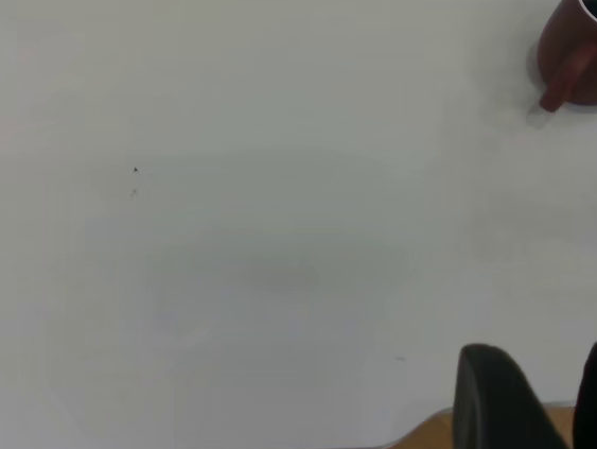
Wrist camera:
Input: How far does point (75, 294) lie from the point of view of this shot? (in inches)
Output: The z-distance from the camera to point (75, 294) is 19.3 in.
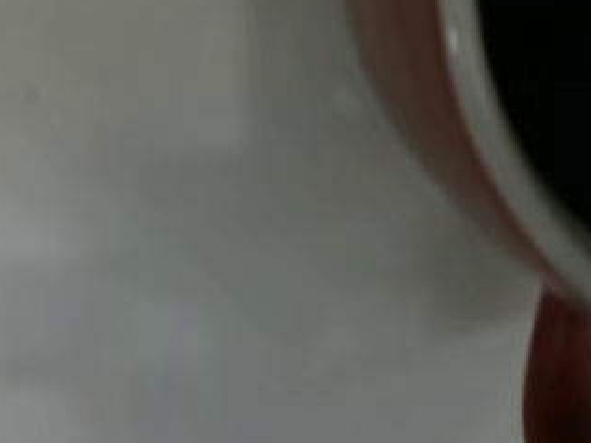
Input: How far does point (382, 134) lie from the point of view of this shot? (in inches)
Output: The z-distance from the camera to point (382, 134) is 7.8 in.
